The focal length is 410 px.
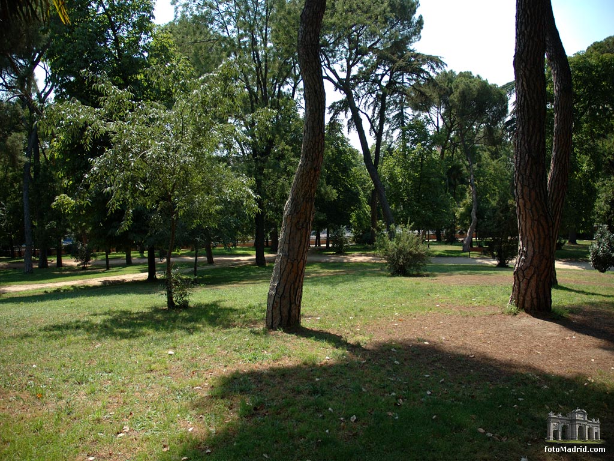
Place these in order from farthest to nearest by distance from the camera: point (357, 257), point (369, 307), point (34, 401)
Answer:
point (357, 257) → point (369, 307) → point (34, 401)

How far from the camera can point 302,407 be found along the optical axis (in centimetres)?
400

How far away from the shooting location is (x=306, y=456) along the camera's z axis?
10.6ft

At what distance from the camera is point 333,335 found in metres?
6.54

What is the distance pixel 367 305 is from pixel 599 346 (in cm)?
422

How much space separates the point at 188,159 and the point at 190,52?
1930 cm

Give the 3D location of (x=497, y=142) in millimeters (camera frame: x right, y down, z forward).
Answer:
(14641, -6734, 31812)

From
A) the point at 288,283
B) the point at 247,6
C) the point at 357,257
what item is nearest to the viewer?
the point at 288,283

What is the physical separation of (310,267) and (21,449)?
2062 centimetres

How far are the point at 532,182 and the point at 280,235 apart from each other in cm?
442

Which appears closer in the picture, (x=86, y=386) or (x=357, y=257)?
(x=86, y=386)

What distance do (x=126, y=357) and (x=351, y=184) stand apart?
32.0 meters

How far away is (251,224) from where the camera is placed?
27.6 meters

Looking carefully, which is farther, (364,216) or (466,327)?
(364,216)

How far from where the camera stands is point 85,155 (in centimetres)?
1708

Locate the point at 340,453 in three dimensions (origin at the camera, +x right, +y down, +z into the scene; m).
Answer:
(0.26, 1.74, 3.24)

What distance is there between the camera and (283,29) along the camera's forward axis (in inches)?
869

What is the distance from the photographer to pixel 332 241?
114ft

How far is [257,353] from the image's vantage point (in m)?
5.64

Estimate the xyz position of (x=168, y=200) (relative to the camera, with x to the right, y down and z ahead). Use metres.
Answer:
(-2.97, -0.65, 8.88)

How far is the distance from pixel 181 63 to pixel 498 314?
16.1 m

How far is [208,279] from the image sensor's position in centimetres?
2011
